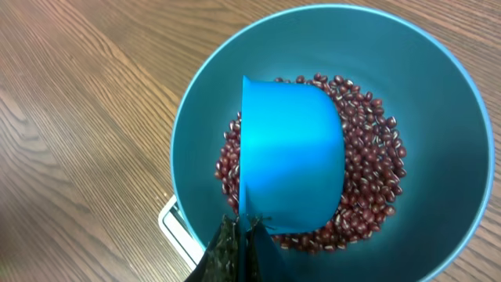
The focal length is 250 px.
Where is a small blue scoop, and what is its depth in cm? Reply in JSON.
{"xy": [291, 138], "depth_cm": 10.6}
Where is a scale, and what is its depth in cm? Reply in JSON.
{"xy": [171, 219], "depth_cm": 24.3}
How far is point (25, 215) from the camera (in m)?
0.32
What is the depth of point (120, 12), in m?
0.35
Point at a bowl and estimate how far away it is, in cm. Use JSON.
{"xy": [352, 41], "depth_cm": 16.6}
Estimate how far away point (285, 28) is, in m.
0.17
